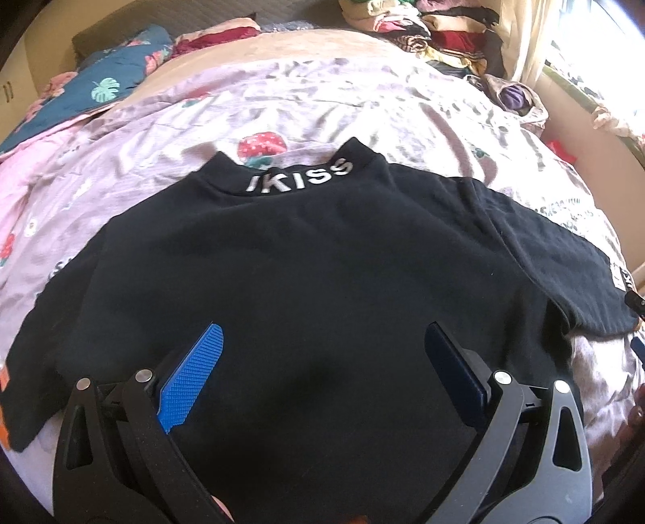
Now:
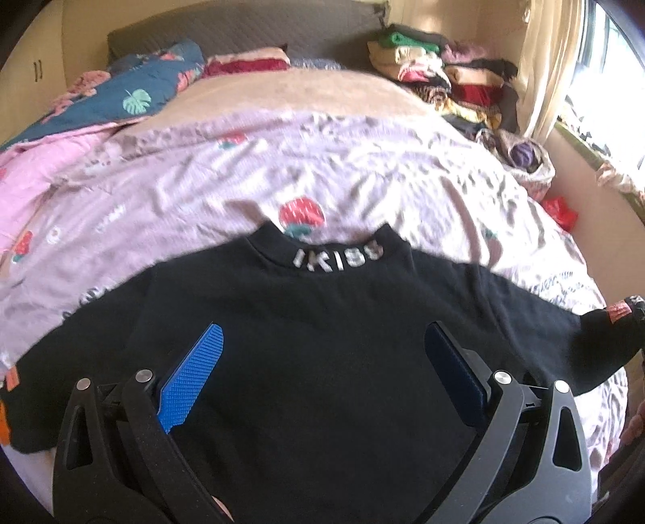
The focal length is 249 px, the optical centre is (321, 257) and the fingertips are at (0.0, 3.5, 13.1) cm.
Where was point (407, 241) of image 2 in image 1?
[381, 154]
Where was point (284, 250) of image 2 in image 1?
[237, 179]
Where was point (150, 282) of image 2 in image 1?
[104, 239]
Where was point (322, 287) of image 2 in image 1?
[281, 212]
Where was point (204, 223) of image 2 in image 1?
[160, 173]
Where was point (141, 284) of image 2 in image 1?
[97, 243]
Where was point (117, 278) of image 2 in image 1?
[79, 245]
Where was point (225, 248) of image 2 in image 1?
[174, 188]
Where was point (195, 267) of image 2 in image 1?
[145, 214]
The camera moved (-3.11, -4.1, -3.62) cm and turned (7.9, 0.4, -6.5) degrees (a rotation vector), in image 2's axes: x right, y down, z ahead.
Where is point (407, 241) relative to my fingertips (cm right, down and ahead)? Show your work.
In image 1: (381, 154)
Lens distortion: too large to triangulate
Estimated depth ≈ 26.3 cm
Right of the camera ≈ 9.4 cm
Down from the camera ≈ -1.7 cm
From the fingertips = (right, down, depth) - fingertips = (9.4, -1.7, 26.3) - (0.0, 3.5, 13.1) = (9.4, -5.2, 13.2) cm
Would the fingertips close on that exact spot? no
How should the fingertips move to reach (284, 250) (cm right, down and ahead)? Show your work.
In image 1: (237, 179)
Lens distortion: too large to triangulate
Estimated depth ≈ 24.0 cm
Right of the camera = (x - centre x) × depth / focal length = (284 - 321) × 24.0 / 249 = -3.6 cm
Down from the camera = (y - centre y) × depth / focal length = (250 - 257) × 24.0 / 249 = -0.7 cm
From the fingertips = (right, down, depth) - fingertips = (-3.6, -0.7, 24.0) - (0.0, 3.5, 13.1) = (-3.6, -4.2, 10.9) cm
Would the fingertips close on that exact spot? no
